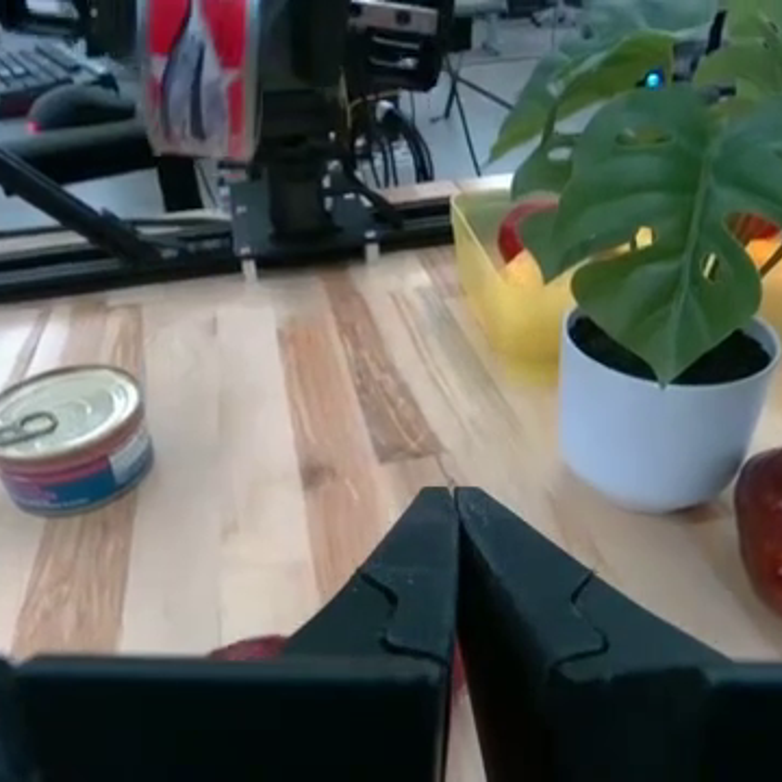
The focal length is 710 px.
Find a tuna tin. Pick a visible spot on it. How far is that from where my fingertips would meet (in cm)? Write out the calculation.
Where the fingertips would meet: pixel (452, 514), depth ~ 10.9 cm
Tuna tin: pixel (59, 426), depth ~ 36.8 cm
Forward = object depth - fingertip depth = 36.8 - 10.9 = 25.9 cm
Right of the fingertips ~ -18.0 cm
Down from the fingertips ~ -0.2 cm
Distance = sqrt(forward**2 + right**2 + down**2) = sqrt(25.9**2 + (-18.0)**2 + (-0.2)**2) = 31.5 cm
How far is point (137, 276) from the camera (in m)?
0.601
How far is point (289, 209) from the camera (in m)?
0.604
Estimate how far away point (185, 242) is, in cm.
61.8
